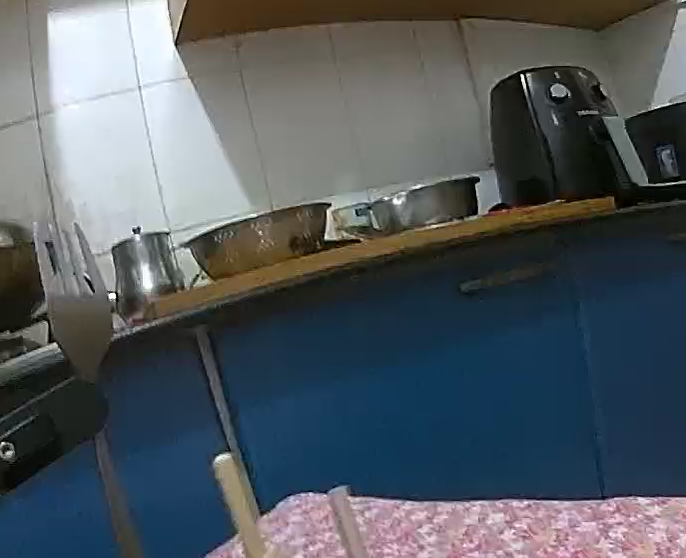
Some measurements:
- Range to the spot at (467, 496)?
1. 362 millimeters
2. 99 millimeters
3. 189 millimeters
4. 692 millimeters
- 4.
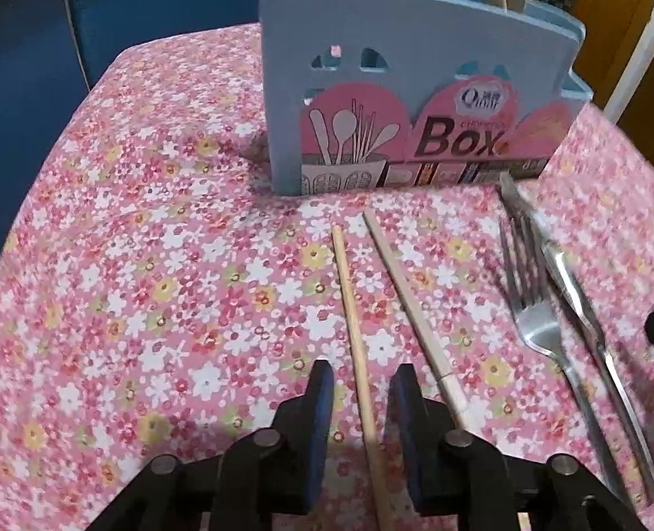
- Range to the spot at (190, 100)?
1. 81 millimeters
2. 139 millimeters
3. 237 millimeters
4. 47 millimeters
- 3.
